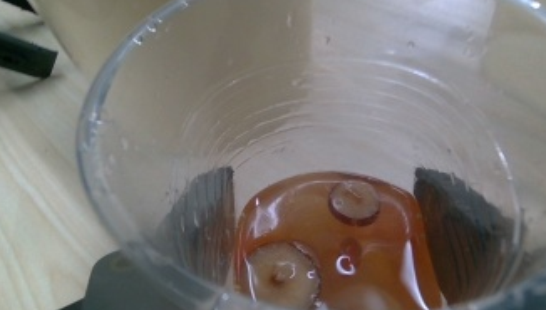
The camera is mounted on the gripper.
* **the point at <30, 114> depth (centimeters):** 27.8
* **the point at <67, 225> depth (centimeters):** 20.4
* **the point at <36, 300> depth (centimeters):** 17.6
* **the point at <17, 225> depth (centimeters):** 20.9
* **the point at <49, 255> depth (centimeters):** 19.3
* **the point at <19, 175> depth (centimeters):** 23.6
